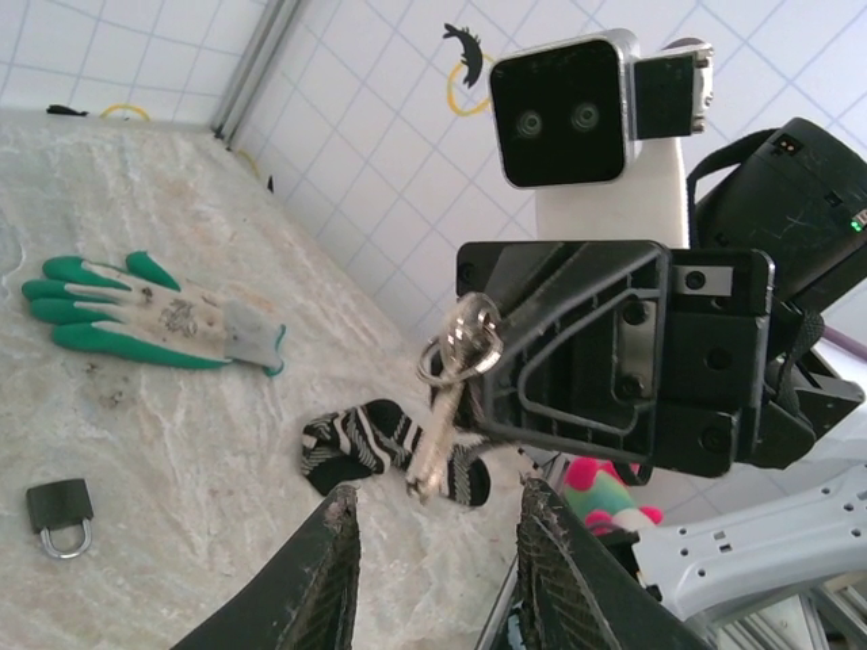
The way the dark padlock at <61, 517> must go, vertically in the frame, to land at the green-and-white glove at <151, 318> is up.
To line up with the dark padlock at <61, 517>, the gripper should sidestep left.
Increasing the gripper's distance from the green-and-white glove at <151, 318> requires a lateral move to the right.
